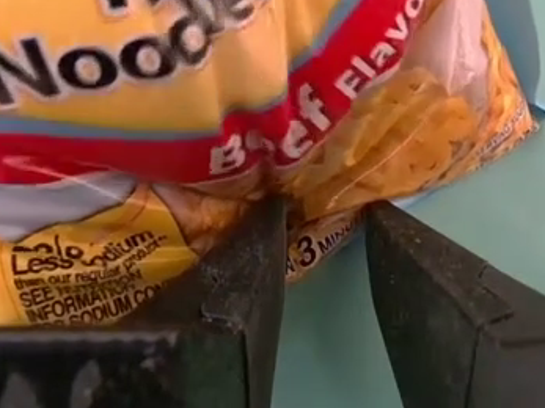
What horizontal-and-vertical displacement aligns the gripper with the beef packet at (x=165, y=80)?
Left: 1.0 inches; up: 1.5 inches.

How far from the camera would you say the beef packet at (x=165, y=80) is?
2.9 inches.

